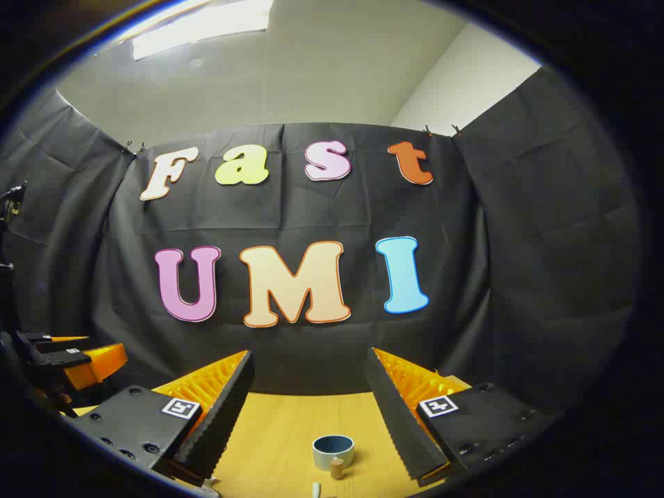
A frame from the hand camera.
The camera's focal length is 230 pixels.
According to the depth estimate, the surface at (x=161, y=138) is 1727 mm from the camera.
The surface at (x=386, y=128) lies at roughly 1108 mm from the camera.
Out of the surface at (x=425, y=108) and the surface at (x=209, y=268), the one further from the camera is the surface at (x=425, y=108).
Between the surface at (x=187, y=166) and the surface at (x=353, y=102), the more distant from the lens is the surface at (x=353, y=102).
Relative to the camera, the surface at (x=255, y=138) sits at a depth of 872 mm.
